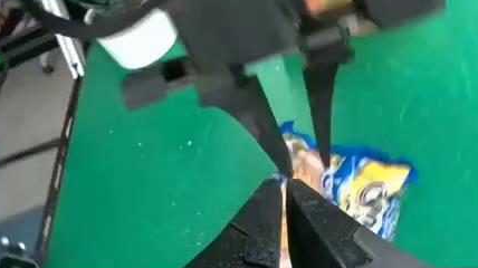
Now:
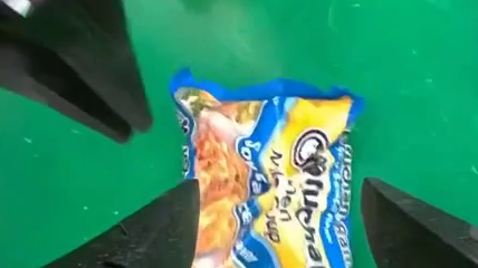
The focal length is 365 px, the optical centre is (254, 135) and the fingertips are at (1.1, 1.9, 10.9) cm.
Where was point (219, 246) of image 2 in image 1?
[286, 248]
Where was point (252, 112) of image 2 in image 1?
[335, 161]
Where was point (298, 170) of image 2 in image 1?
[364, 206]
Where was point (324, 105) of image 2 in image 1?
[388, 168]
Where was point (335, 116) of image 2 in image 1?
[395, 178]
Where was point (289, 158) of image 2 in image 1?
[356, 196]
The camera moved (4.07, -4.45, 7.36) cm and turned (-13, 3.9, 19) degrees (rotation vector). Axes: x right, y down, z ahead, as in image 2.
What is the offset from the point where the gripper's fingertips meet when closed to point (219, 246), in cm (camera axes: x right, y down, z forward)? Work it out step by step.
Match in image 1: (286, 248)
Lens distortion: small
Without the rotation = (286, 248) rotated by (13, -3.9, -19) degrees = (281, 151)
Disparity in y = 151 - 246 = -95 px
Pixels from centre = 151 - 135 = 16 px
Depth = (focal length × move down - pixels from centre × move ahead) / disparity = (365 × (-4.45) - 16 × 7.36) / (-95) = (-1624.25 - 117.76) / (-95) = -1742.01 / (-95) = 18.3 cm
Right of the camera = (x - centre x) × depth / focal length = (219 - 254) × 18.3 / 365 = -1.8 cm
Down from the camera = (y - centre y) × depth / focal length = (246 - 135) × 18.3 / 365 = 5.6 cm
Offset = (right, down, depth) - fingertips = (-1.8, 5.6, 18.3) - (1.1, 1.9, 10.9) = (-2.9, 3.7, 7.4) cm
Between the fingers? no
